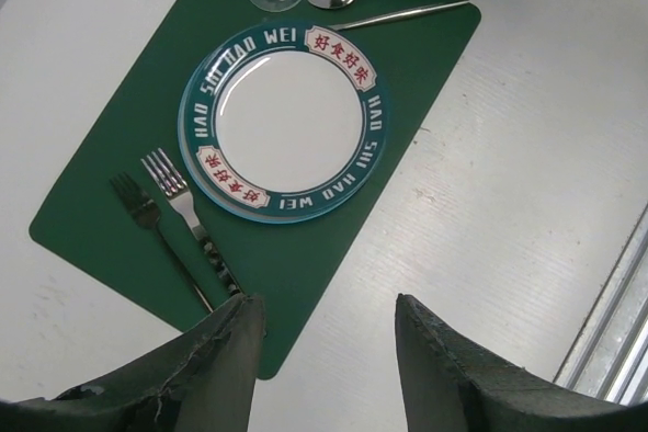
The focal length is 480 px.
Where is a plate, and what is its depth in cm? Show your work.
Position in the image: (284, 114)
Edge pixels: (209, 196), (358, 47)
Size in the image = sqrt((358 - 209)^2 + (196 - 47)^2) = 211 px
Actual size: about 20.8 cm
Distance from the camera = focal length * actual size / size in the image = 480 * 20.8 / 211 = 47.3 cm
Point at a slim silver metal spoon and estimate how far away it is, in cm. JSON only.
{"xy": [419, 11], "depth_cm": 49.6}
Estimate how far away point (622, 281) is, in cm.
47.1
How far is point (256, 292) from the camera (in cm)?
46.5
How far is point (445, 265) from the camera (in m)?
0.47
